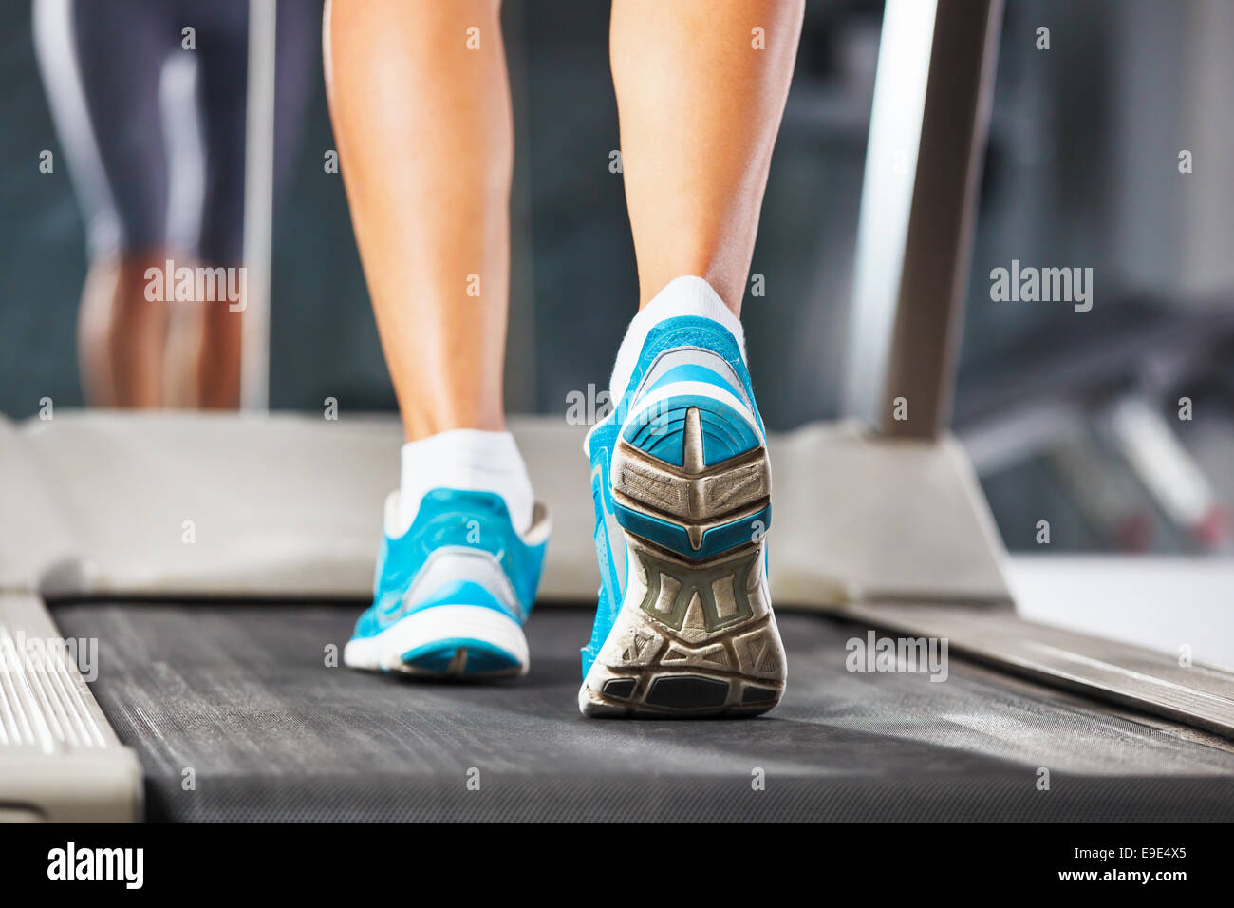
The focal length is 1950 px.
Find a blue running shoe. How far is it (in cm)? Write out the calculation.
Pixel: (682, 535)
Edges: (679, 713), (686, 316)
Size in the image = √((686 − 679)² + (713 − 316)²) = 397 px
Real size ≈ 20.6 cm
Distance from the camera = focal length × real size ÷ size in the image = 1950 × 20.6 ÷ 397 = 101.2 cm
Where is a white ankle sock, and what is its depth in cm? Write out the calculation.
Pixel: (465, 472)
Edges: (402, 467), (527, 476)
Size in the image = √((527 − 402)² + (476 − 467)²) = 125 px
Real size ≈ 7.3 cm
Distance from the camera = focal length × real size ÷ size in the image = 1950 × 7.3 ÷ 125 = 113.9 cm
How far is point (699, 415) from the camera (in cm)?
101.0
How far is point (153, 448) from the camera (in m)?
1.537
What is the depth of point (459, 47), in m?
1.153
